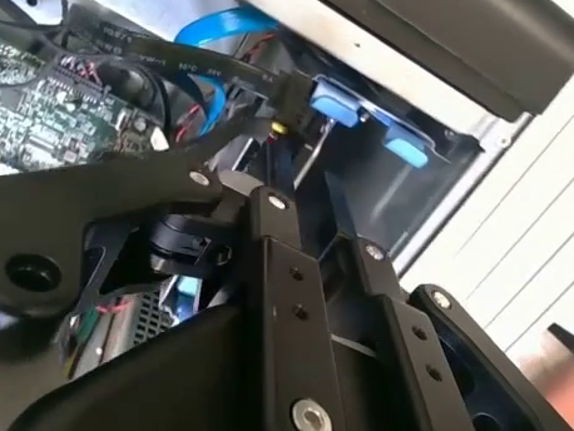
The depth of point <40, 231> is 0.077 metres.
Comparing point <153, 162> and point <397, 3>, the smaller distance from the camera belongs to point <153, 162>.
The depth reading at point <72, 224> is 0.081 metres.
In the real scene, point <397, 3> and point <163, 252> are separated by 0.097 metres, point to point.
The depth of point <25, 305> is 0.066 metres.
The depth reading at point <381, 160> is 0.237 metres.
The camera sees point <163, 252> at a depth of 0.109 metres.
